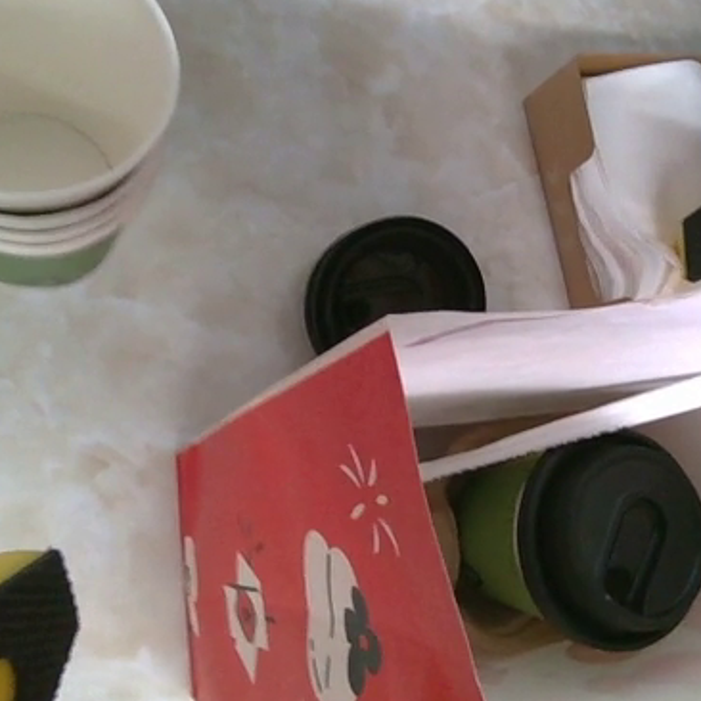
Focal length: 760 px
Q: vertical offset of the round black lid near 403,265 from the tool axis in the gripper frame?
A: 73 millimetres down
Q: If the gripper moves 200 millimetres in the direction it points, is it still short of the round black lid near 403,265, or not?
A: Yep
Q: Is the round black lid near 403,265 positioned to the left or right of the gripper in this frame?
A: left
